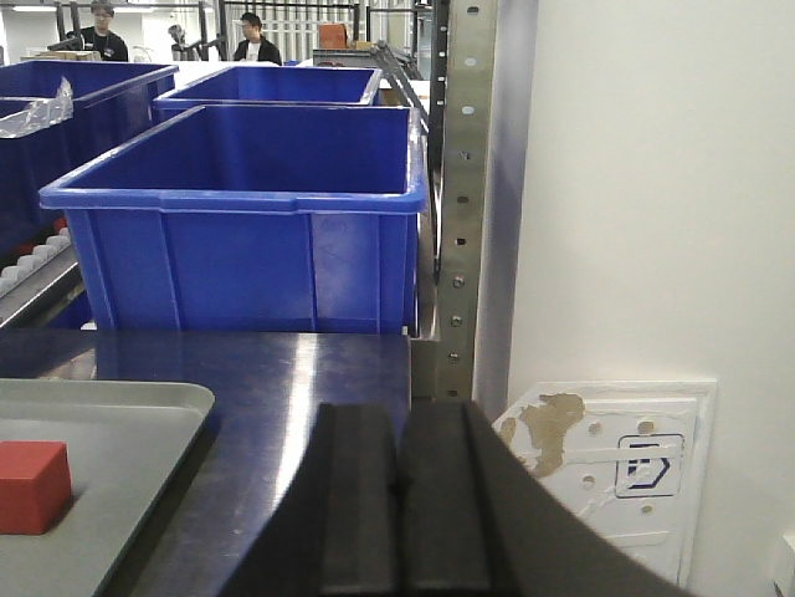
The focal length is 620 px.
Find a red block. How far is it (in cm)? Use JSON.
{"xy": [34, 467], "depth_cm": 31.5}
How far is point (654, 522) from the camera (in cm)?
85.4
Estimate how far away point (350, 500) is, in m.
0.083
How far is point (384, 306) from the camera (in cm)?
58.5
